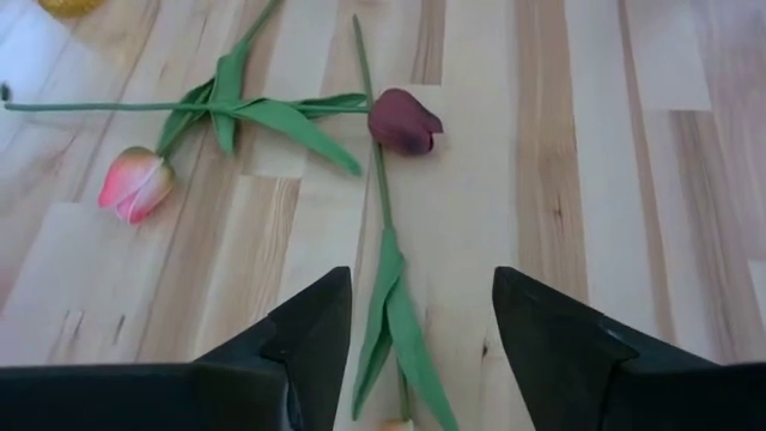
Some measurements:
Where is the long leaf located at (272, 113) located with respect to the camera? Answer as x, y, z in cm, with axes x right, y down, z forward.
[-7.7, -7.1, 26.0]
